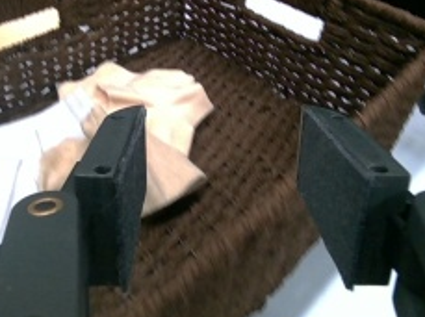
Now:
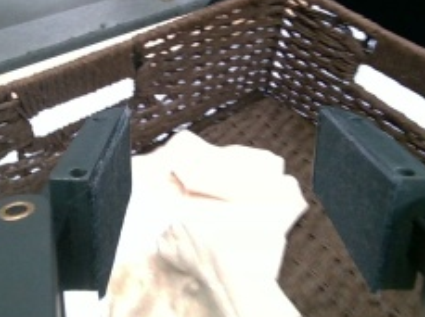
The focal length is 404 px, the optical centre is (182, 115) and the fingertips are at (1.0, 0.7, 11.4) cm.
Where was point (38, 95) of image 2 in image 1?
out of view
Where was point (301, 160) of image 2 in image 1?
[210, 80]
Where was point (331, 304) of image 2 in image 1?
[232, 173]
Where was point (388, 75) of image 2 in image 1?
out of view
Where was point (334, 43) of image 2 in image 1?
out of view
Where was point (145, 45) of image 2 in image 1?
out of view
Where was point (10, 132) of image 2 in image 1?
out of view
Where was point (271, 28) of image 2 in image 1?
out of view
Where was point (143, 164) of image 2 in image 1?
[75, 88]
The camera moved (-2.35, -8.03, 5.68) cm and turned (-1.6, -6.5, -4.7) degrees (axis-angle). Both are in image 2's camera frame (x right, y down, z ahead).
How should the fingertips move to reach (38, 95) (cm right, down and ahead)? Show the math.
Same point in image 1: out of view, so can't triangulate
Estimated depth ≈ 24.9 cm
Right of the camera = (x − centre x) × depth / focal length = (38 − 182) × 24.9 / 404 = -8.9 cm
Down from the camera = (y − centre y) × depth / focal length = (95 − 115) × 24.9 / 404 = -1.2 cm
From the fingertips = (right, down, depth) − fingertips = (-8.9, -1.2, 24.9) − (1.0, 0.7, 11.4) = (-9.9, -1.9, 13.5) cm
If I closed now, would that point be between the fingertips? no
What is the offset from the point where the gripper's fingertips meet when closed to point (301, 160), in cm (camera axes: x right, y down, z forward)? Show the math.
Same point in image 1: (210, 80)
Lens distortion: small
Without the rotation = (210, 80) rotated by (1.6, 6.5, 4.7) degrees = (260, 72)
Shift in y = 72 − 160 = -88 px
Pixels from centre = 72 − 115 = -43 px
Depth = (focal length × move down − pixels from centre × move ahead) / shift = (404 × (-8.03) − (-43) × 5.68) / (-88) = (-3244.12 − (-244.24)) / (-88) = -2999.88 / (-88) = 34.1 cm
Right of the camera = (x − centre x) × depth / focal length = (301 − 182) × 34.1 / 404 = 10.0 cm
Down from the camera = (y − centre y) × depth / focal length = (160 − 115) × 34.1 / 404 = 3.8 cm
From the fingertips = (right, down, depth) − fingertips = (10.0, 3.8, 34.1) − (1.0, 0.7, 11.4) = (9.0, 3.1, 22.7) cm
If I closed now, would that point be between the fingertips? no
